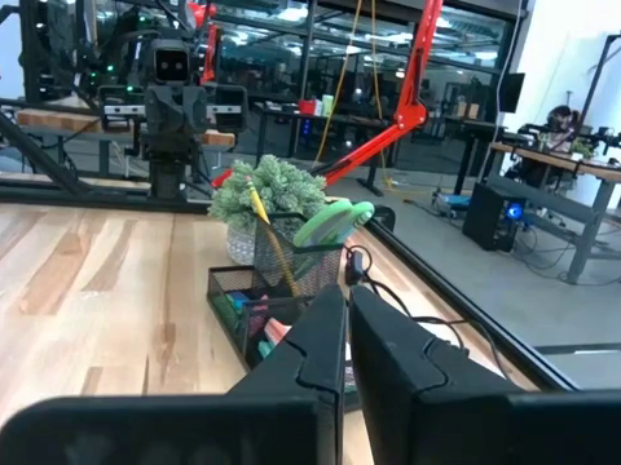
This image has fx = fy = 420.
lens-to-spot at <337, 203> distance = 1.4 feet
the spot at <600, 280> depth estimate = 10.4 feet
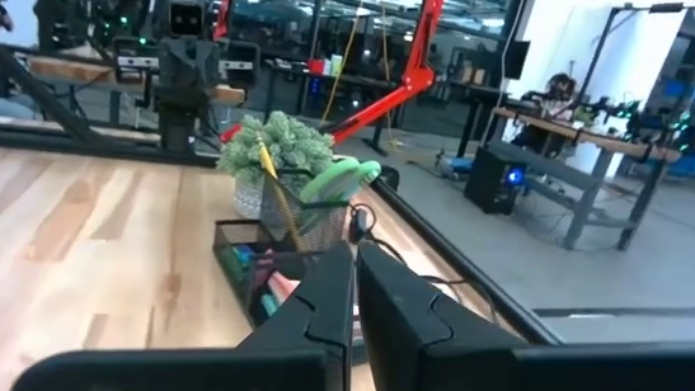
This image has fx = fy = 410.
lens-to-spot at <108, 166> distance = 2.1 feet
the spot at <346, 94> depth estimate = 14.4 feet
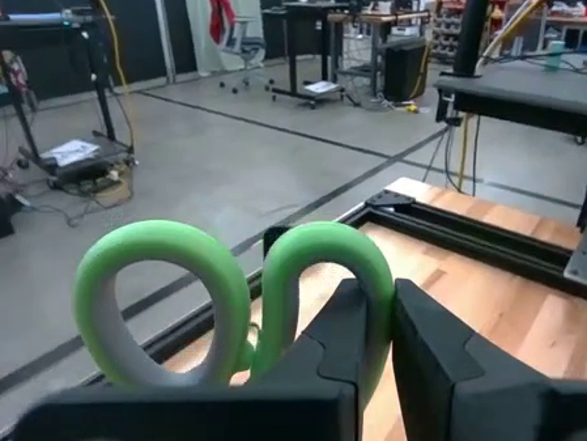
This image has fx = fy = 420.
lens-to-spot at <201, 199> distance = 8.6 feet
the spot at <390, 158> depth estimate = 10.0 feet
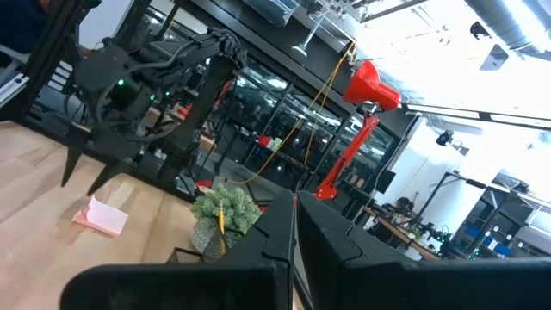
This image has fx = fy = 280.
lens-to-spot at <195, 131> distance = 2.3 feet
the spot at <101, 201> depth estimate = 1.8 feet
